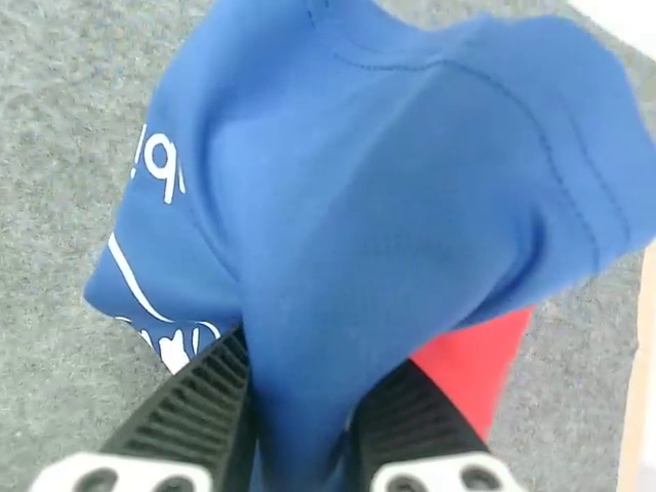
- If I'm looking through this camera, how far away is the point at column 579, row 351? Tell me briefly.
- 41.4 centimetres.
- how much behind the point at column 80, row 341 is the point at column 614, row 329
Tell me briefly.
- Something like 17.0 centimetres.
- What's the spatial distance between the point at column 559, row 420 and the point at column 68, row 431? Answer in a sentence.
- I'd say 36.9 centimetres.
